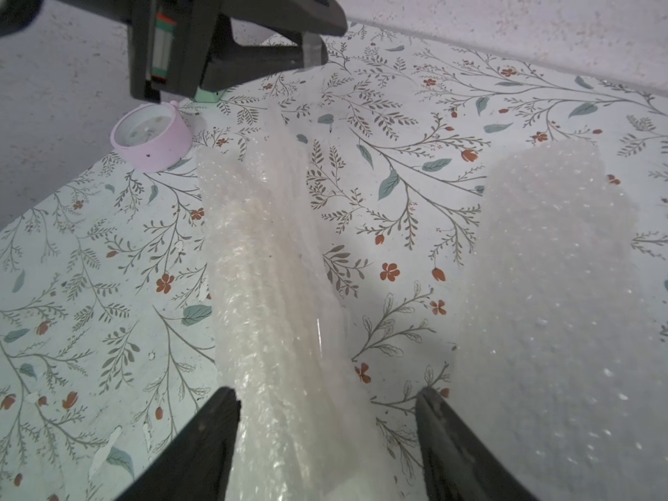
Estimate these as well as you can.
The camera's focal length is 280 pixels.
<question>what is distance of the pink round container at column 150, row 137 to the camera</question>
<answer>339mm</answer>
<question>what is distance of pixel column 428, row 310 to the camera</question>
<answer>222mm</answer>
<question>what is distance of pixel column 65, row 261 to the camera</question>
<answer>288mm</answer>
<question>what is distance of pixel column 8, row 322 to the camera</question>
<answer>260mm</answer>
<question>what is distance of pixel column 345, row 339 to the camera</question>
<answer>218mm</answer>
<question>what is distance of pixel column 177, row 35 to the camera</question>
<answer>112mm</answer>
